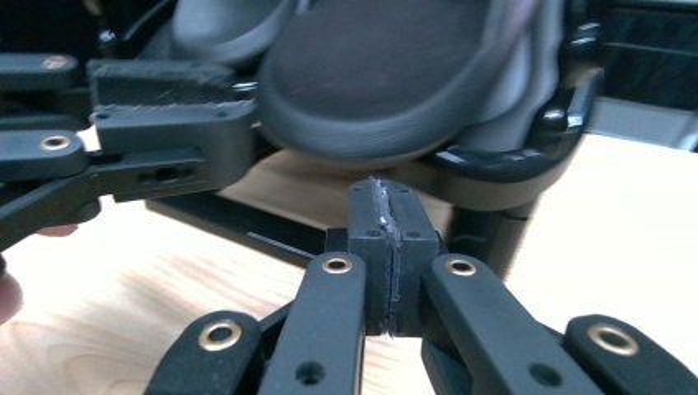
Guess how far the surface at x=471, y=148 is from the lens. Close to 0.145m.
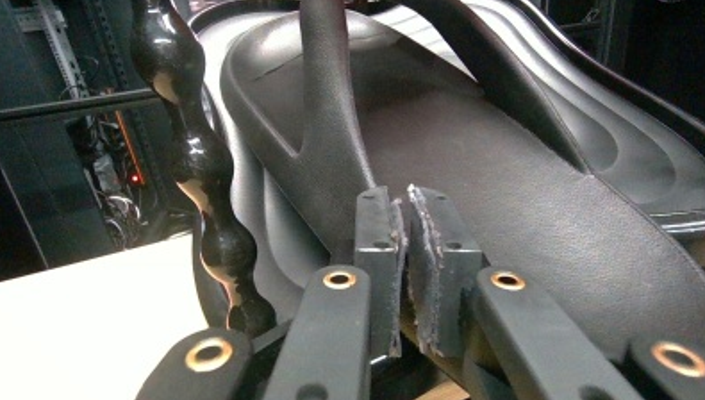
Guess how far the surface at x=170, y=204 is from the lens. Close to 1.813m.
